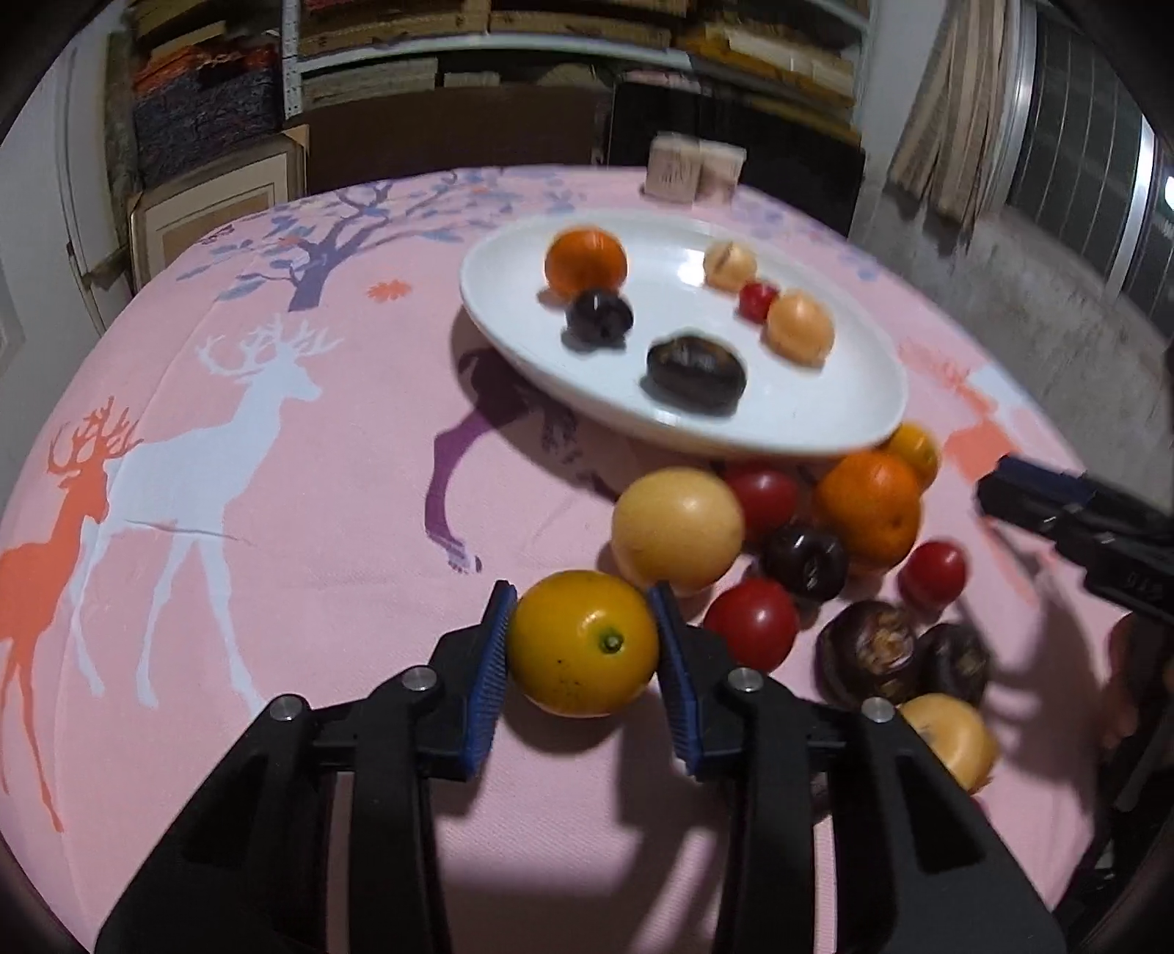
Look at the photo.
Which one is farther, camera-wise: the pale yellow fruit at x=680, y=529 or the yellow-orange citrus? Answer: pale yellow fruit
What distance separates the dark brown fruit at x=696, y=373 from the pale yellow fruit at x=680, y=529, in millimetres? Number only. Answer: 87
Compared to 80 mm, is the dark plum wider? Answer: no
